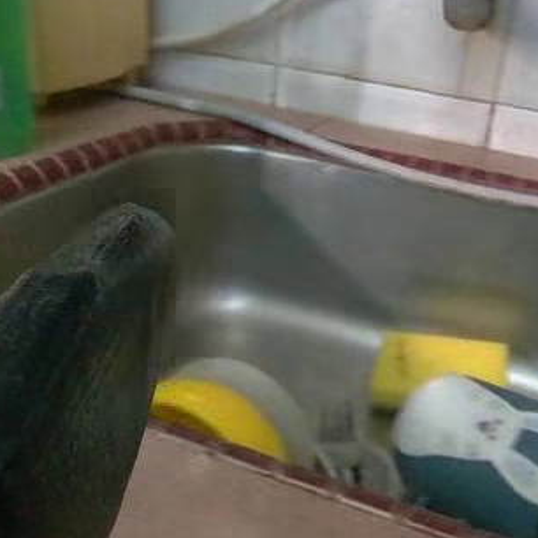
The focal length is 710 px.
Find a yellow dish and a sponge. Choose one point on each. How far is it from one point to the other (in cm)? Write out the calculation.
Yellow dish: at (210, 408), depth ≈ 31.3 cm
Sponge: at (417, 357), depth ≈ 49.6 cm
Difference in the image plane ≈ 11.3 cm
Depth difference = 49.6 - 31.3 = 18.3 cm
Straight-line distance = sqrt(difference in the image plane^2 + depth difference^2) = sqrt(11.3^2 + 18.3^2) = 21.5 cm
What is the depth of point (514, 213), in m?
0.479
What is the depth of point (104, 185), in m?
0.467
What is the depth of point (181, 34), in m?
0.623
